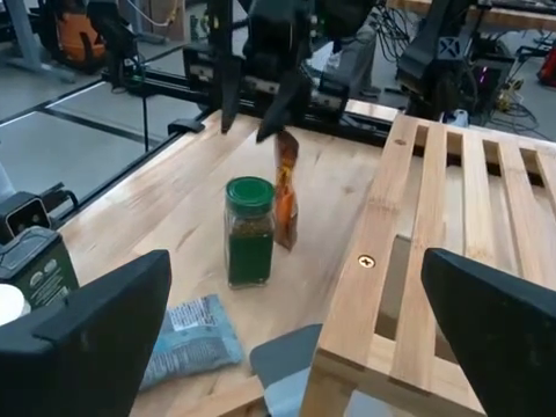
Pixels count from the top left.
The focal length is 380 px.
Input: How distant is the surface at column 297, row 314 from the surface at column 312, row 247?
Output: Roughly 3.8 inches.
Input: does the camera sit more than 1.7 inches from the surface at column 80, row 367
Output: Yes.
Input: distance from camera to the surface at column 329, row 299?
Output: Roughly 14.9 inches.
Input: Which has the larger distance to the camera, the surface at column 312, row 247 or the surface at column 130, row 52?
Output: The surface at column 130, row 52.
Input: Need depth of the surface at column 170, row 23 from the camera.
Output: Roughly 128.8 inches.
Input: Which is the more faraway one, the surface at column 27, row 253 or the surface at column 297, row 314?
Output: The surface at column 297, row 314.
Input: Not the pixel distance, the real one: how far is the surface at column 329, row 299 from the surface at column 130, row 52?
Output: Roughly 25.4 inches.
